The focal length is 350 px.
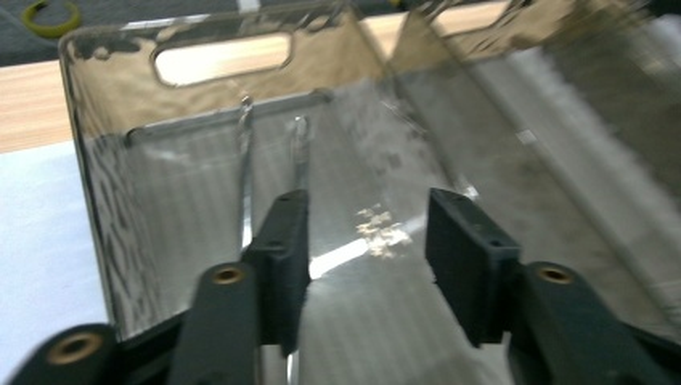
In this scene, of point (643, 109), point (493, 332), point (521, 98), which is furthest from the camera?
point (521, 98)

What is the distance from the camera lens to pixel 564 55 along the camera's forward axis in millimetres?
310

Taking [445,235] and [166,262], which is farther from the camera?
[166,262]

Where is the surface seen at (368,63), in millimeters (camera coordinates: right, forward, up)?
(17, 212, 79)

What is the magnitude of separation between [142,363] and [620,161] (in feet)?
1.160

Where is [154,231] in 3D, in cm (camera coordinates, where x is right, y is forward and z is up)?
(-10.8, 20.3, -2.3)

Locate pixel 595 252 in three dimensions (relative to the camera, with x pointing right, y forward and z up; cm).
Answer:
(12.8, 17.5, -3.0)

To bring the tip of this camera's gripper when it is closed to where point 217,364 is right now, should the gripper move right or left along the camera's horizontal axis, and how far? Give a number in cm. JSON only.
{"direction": "left", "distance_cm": 2.7}

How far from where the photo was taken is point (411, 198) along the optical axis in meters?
0.210

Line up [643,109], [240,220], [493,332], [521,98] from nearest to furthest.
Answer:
[493,332]
[240,220]
[643,109]
[521,98]

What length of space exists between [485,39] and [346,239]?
9.32 inches

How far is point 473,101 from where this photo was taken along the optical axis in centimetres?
21.5

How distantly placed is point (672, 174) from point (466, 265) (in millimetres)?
286

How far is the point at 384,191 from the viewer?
0.238 metres

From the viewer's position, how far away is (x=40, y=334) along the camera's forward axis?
170 millimetres

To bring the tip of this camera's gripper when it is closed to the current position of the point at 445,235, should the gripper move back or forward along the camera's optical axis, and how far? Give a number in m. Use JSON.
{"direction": "back", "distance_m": 0.026}

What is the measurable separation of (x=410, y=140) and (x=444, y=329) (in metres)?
0.114

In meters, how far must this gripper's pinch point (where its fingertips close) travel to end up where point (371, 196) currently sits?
0.127

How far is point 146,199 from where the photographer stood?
21.1cm

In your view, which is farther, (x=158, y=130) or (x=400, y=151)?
(x=158, y=130)

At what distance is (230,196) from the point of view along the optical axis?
0.222 metres

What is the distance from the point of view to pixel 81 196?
20.5 centimetres

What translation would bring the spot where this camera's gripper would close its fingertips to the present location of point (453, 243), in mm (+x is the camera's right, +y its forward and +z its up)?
(18, -30, -5)

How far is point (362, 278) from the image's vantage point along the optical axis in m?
0.213

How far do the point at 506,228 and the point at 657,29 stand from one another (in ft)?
1.177

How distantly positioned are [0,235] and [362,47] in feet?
0.748

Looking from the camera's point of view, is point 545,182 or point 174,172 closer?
point 545,182
